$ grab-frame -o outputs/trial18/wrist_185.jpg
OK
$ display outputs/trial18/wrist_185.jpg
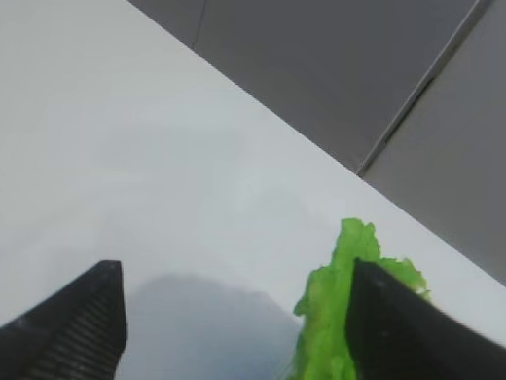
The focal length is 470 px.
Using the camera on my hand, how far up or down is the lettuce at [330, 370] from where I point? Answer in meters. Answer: down: 0.031 m
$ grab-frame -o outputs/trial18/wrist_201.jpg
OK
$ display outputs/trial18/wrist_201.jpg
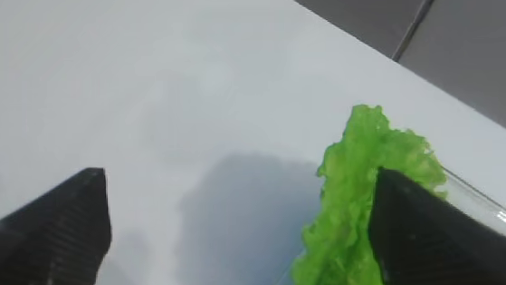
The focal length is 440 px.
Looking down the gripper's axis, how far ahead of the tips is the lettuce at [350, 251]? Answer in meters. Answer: 0.052 m
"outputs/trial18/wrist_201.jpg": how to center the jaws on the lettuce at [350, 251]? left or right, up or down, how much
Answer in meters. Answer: right: 0.047 m; down: 0.060 m
